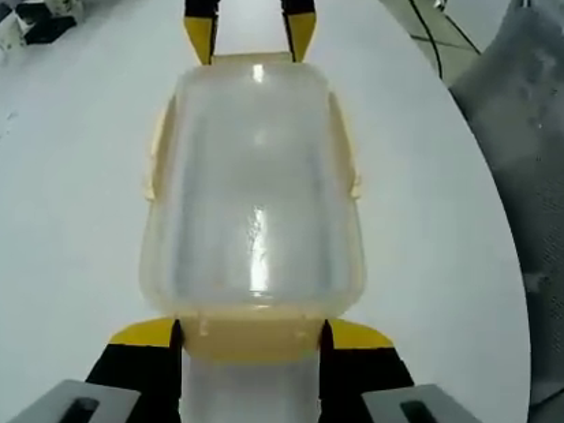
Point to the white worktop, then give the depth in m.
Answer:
[25, 205], 0.208 m

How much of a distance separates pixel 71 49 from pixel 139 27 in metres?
0.130

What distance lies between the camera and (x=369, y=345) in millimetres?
89

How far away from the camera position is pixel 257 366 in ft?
0.569

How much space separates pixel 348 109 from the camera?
0.906 ft

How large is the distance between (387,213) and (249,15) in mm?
346

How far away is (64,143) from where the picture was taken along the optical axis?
24.3 centimetres

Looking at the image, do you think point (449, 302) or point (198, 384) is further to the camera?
point (449, 302)

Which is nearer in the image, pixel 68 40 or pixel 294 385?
pixel 294 385

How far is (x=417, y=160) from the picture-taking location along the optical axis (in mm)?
254

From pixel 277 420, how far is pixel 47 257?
9.00 inches

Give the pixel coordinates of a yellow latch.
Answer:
(157, 143)

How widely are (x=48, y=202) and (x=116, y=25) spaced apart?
347 mm

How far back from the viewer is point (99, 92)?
27.8cm

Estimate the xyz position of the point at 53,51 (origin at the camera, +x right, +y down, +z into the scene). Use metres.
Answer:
(-0.399, -0.279, 0.331)

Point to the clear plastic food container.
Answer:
(254,197)

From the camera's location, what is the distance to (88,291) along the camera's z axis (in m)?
0.184

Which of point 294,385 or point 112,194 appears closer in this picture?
point 294,385

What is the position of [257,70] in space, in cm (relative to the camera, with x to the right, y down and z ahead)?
(-1.7, -10.4, 19.5)

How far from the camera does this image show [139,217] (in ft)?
0.702
